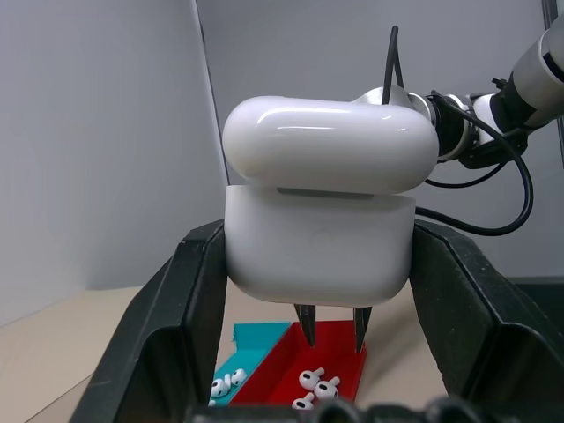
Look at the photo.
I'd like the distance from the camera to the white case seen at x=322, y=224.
Maybe 86 millimeters.
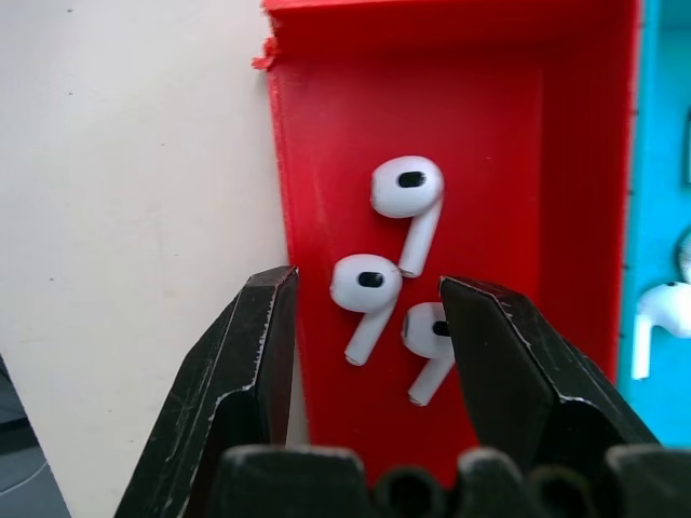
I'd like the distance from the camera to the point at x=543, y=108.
Maybe 107 millimeters.
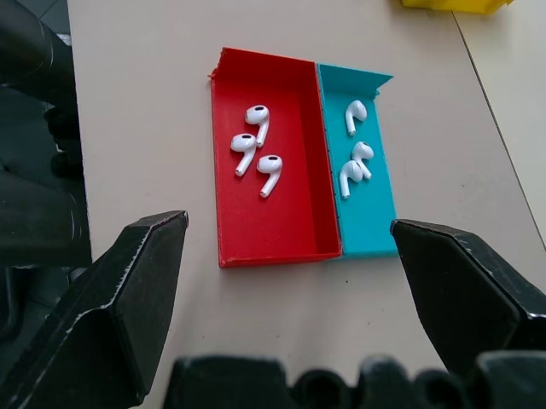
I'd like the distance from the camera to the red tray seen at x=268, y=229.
Maybe 233 millimeters.
